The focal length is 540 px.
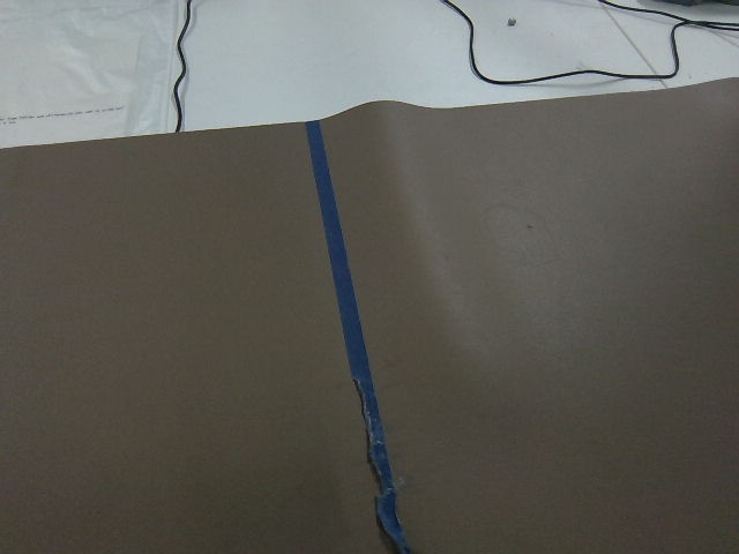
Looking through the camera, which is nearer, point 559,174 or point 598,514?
point 598,514

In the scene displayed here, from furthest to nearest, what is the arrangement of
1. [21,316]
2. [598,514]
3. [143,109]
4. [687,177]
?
1. [143,109]
2. [687,177]
3. [21,316]
4. [598,514]

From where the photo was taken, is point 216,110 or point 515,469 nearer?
point 515,469

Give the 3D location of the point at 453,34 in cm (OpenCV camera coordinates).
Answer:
(9.9, -29.3, 63.8)

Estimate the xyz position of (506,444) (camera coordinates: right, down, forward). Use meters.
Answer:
(0.065, 0.079, 0.257)

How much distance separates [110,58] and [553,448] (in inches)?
23.05

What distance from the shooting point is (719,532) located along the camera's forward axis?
0.238 meters

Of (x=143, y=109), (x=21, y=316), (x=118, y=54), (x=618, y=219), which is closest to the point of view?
(x=21, y=316)

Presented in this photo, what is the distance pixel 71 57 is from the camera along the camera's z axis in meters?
0.578

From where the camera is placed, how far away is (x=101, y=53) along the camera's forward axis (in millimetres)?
582

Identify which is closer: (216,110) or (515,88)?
(216,110)

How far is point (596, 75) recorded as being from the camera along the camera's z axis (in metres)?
0.606

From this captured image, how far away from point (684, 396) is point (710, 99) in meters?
0.266

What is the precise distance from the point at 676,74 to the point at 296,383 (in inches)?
23.40

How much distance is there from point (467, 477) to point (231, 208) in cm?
20.7

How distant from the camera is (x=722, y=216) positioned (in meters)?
0.347

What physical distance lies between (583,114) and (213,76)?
38.0 cm

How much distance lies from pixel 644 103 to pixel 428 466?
12.90 inches

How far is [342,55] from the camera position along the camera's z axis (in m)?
0.603

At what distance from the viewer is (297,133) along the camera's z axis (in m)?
0.373

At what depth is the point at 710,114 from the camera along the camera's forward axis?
1.328ft

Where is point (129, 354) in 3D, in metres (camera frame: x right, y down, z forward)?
(-0.123, 0.038, 0.276)

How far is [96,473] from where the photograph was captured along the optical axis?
24.3 cm
